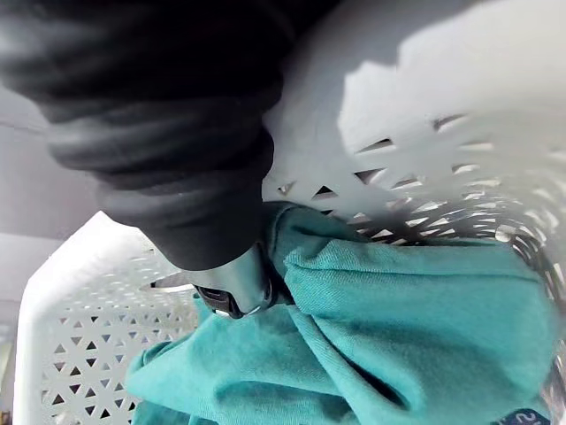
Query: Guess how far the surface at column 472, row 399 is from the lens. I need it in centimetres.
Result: approx. 7 cm
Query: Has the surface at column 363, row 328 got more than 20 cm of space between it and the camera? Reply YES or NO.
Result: NO
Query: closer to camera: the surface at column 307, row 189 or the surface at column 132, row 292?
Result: the surface at column 307, row 189
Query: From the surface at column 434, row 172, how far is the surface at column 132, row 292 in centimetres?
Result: approx. 18 cm
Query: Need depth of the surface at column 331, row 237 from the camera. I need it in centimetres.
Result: approx. 9 cm
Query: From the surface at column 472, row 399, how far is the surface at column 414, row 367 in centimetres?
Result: approx. 2 cm
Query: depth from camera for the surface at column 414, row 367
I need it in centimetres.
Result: approx. 7 cm
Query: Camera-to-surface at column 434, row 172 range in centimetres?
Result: approx. 7 cm
